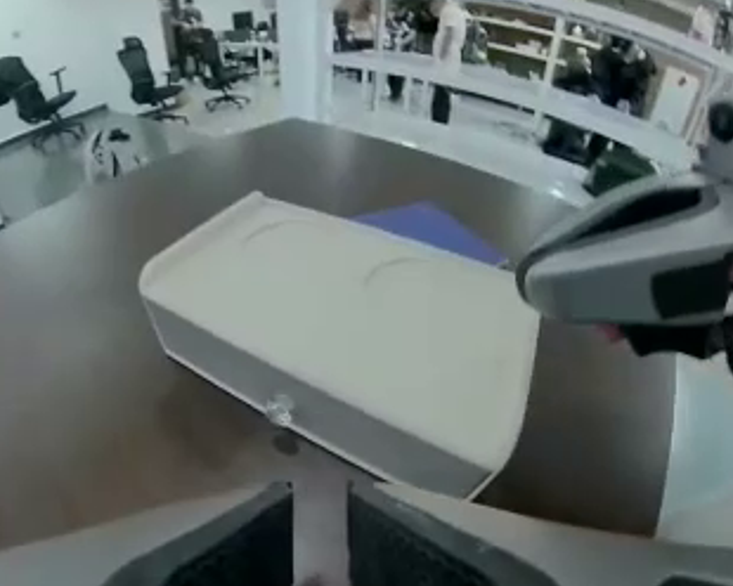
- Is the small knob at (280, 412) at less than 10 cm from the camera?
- No.
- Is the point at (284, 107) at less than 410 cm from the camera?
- Yes.
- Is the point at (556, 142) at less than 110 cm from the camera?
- No.
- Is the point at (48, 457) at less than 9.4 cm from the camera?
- No.
